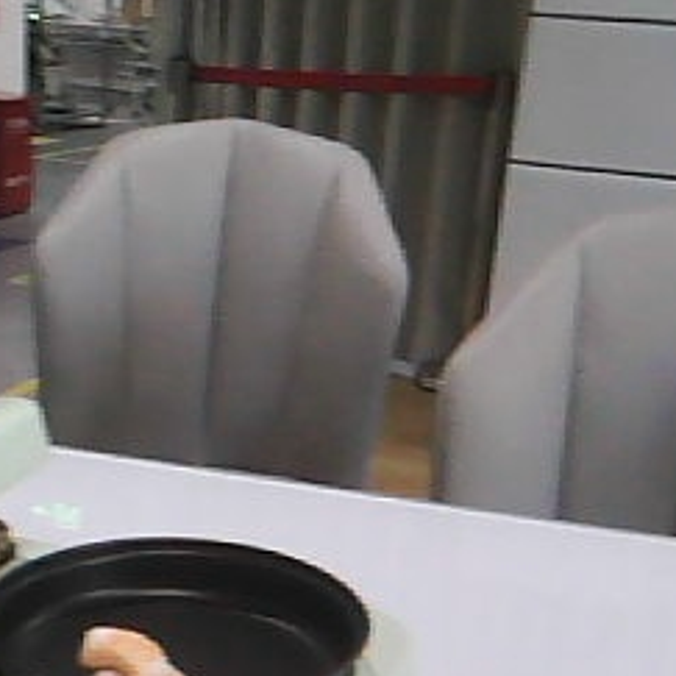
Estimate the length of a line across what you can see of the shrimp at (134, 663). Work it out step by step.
True span ≈ 3.7 cm
Edges: (78, 660), (173, 666)
Apparent span = √((173 - 78)² + (666 - 660)²) = 95 px
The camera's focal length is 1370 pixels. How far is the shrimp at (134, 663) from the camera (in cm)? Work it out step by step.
Distance = focal length · true span / apparent span = 1370 · 3.7 / 95 = 53.4 cm
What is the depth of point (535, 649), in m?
0.739
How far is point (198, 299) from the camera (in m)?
1.850
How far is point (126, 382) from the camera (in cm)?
185.2
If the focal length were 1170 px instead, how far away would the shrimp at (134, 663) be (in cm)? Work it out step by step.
Distance = focal length · true span / apparent span = 1170 · 3.7 / 95 = 45.6 cm
